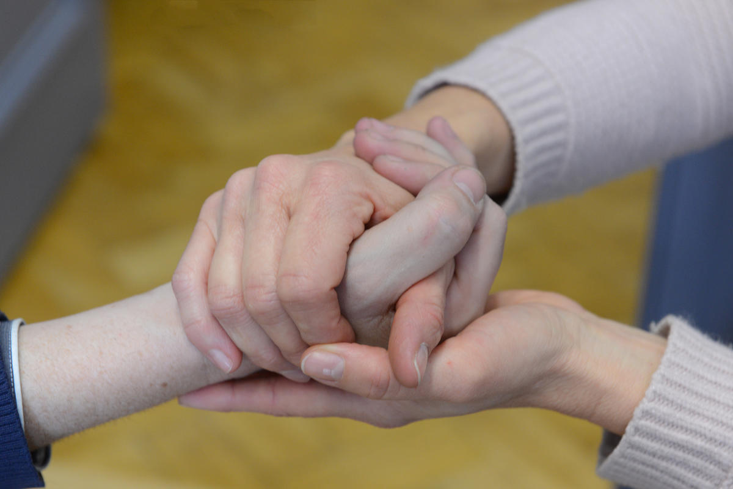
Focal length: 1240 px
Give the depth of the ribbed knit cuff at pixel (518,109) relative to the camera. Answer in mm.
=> Close to 620 mm.
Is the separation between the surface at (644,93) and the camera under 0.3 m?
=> Nope.
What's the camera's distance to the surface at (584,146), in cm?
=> I'd estimate 62.9 cm.
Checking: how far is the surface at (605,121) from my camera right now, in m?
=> 0.624 m from the camera.
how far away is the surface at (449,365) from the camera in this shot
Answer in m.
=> About 0.495 m from the camera.
